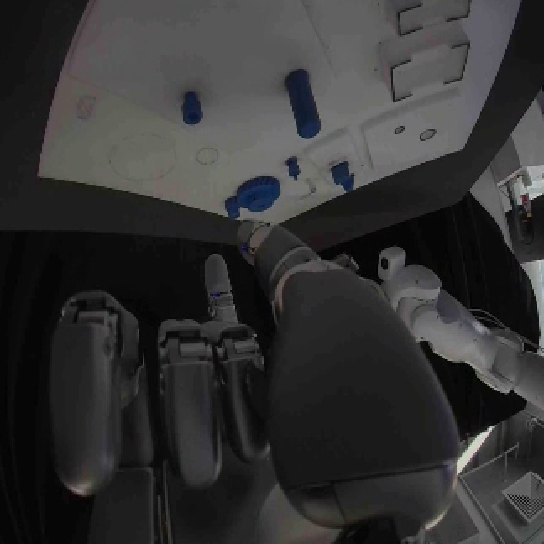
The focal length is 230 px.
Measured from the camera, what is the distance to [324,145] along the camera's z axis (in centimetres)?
23.8

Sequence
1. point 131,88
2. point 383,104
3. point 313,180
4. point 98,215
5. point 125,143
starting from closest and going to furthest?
1. point 131,88
2. point 125,143
3. point 383,104
4. point 98,215
5. point 313,180

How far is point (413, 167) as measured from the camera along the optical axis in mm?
330

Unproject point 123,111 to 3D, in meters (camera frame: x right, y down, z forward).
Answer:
(-0.107, -0.096, 0.131)

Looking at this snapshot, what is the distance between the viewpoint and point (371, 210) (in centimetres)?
52.4

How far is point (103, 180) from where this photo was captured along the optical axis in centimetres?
18.3

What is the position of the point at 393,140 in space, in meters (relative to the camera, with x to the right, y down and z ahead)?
(0.146, -0.132, 0.237)

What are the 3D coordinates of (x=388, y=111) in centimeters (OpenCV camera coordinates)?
(11.8, -13.5, 19.6)

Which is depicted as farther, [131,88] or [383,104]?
[383,104]

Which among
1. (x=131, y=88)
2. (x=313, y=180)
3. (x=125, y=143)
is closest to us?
(x=131, y=88)

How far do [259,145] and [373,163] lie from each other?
175mm

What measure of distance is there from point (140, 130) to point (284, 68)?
0.116m

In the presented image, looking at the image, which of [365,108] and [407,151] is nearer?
[365,108]

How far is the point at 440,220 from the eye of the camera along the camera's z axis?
1130mm

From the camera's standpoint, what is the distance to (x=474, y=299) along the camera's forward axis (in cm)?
102.6

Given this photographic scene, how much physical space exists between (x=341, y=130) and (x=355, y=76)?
63 millimetres

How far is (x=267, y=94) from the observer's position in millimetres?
146

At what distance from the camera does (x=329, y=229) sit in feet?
1.927

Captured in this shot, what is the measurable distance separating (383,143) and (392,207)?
0.328 meters

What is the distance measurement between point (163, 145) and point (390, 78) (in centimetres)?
18.9

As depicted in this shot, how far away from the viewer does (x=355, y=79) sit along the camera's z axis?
6.20 inches

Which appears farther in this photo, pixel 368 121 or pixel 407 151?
pixel 407 151

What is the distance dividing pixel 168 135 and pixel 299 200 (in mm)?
241
